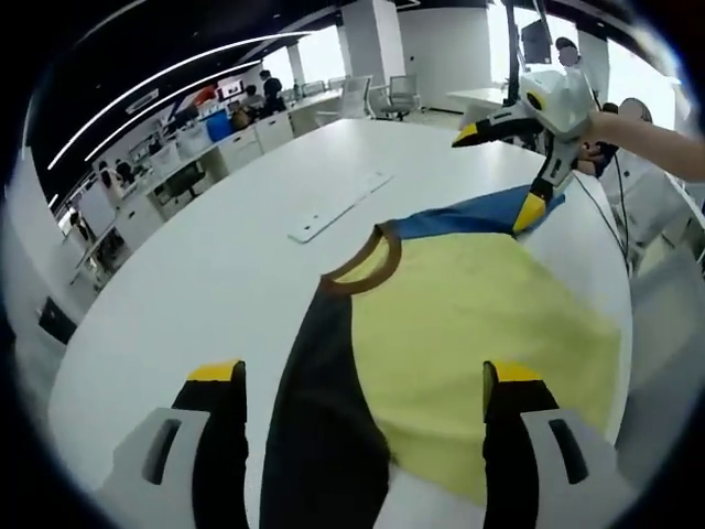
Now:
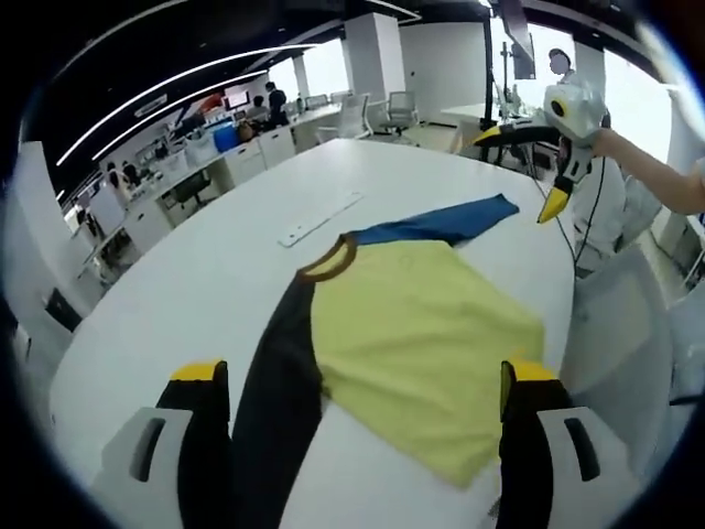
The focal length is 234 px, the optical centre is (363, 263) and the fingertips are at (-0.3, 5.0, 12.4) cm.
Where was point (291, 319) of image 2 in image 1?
[323, 349]
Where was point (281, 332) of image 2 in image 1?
[312, 370]
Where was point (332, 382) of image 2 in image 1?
[399, 444]
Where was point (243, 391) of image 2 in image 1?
[267, 449]
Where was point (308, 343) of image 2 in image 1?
[356, 389]
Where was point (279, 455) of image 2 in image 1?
out of view
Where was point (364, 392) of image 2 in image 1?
[441, 450]
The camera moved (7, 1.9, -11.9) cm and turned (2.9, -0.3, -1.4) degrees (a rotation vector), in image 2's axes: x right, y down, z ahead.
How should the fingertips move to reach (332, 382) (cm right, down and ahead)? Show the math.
In image 1: (399, 444)
Lens distortion: too large to triangulate
Estimated depth: about 27.5 cm
Right of the camera: about -4.2 cm
Down from the camera: about 15.6 cm
Offset = (right, down, depth) - fingertips = (-4.2, 15.6, 27.5) - (-0.3, 5.0, 12.4) = (-3.9, 10.6, 15.1) cm
Between the fingers? no
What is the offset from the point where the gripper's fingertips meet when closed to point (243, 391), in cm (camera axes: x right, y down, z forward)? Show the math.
In image 1: (267, 449)
Lens distortion: too large to triangulate
Estimated depth: about 27.1 cm
Right of the camera: about -17.6 cm
Down from the camera: about 18.8 cm
Offset = (right, down, depth) - fingertips = (-17.6, 18.8, 27.1) - (-0.3, 5.0, 12.4) = (-17.3, 13.8, 14.7) cm
Between the fingers? no
